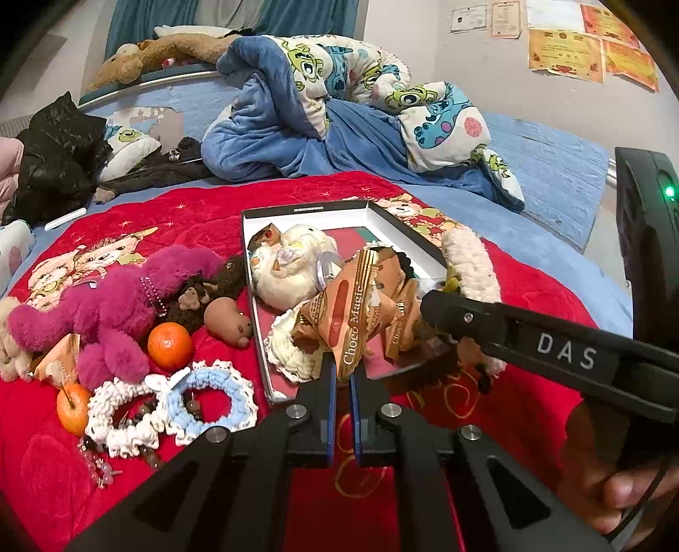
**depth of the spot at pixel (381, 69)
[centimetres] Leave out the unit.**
82.4

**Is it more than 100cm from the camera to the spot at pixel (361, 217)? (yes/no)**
no

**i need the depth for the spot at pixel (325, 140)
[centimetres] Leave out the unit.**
76.5

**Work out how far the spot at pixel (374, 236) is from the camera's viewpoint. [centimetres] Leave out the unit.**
37.7

